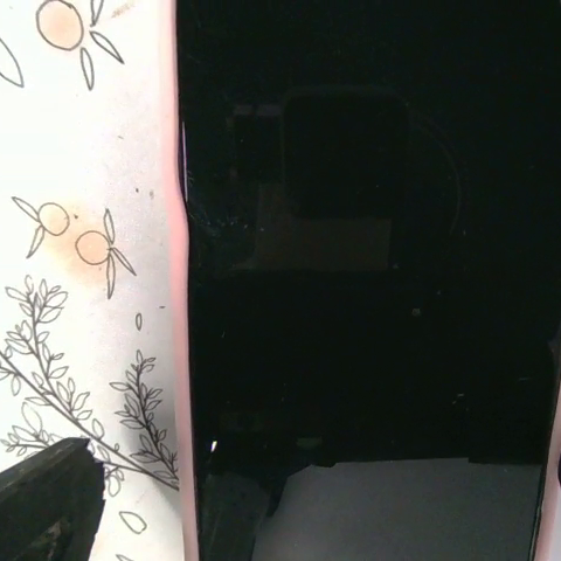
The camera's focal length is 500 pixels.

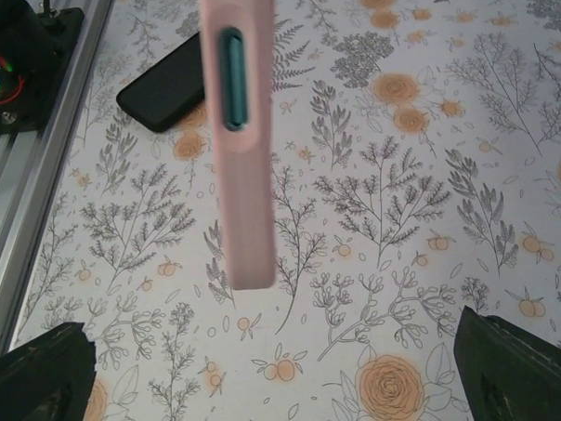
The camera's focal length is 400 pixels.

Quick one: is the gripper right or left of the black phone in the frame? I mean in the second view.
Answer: Right
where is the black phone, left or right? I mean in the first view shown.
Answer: Right
